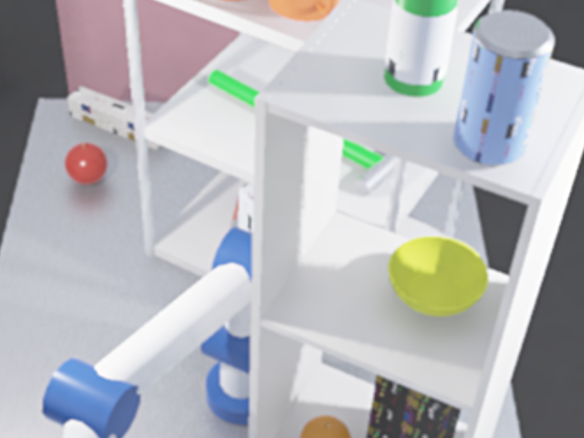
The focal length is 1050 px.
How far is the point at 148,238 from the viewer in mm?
1664

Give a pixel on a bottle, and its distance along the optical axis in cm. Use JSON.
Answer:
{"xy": [423, 20], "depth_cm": 92.8}

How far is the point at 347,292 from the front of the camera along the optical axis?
4.011 feet

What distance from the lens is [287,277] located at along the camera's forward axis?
1231 millimetres

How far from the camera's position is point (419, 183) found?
1453mm

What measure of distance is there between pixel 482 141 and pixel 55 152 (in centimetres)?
112.8

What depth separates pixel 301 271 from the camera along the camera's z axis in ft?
4.081

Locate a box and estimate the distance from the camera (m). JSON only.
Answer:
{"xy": [106, 113], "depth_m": 1.884}

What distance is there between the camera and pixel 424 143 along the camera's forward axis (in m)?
0.939

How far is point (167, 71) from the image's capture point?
7.556 feet

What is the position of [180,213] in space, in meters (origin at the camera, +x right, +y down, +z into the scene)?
(-0.185, -0.008, 1.741)

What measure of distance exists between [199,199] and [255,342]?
586mm

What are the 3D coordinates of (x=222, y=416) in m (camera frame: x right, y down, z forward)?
(-0.097, 0.276, 1.460)

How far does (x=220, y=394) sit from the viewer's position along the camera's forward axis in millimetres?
1459
